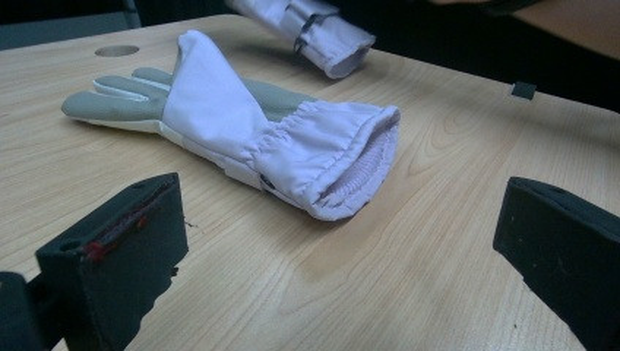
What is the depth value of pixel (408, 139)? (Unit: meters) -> About 0.256 m.
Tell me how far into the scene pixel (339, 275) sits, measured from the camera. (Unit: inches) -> Its depth is about 5.9 in.
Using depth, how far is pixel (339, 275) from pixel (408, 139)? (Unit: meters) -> Close to 0.146 m.
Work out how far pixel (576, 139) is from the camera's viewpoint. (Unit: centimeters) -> Roughly 27.1 cm.
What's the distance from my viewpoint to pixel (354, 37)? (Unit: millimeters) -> Around 347 mm.
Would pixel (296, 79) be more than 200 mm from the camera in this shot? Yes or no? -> yes
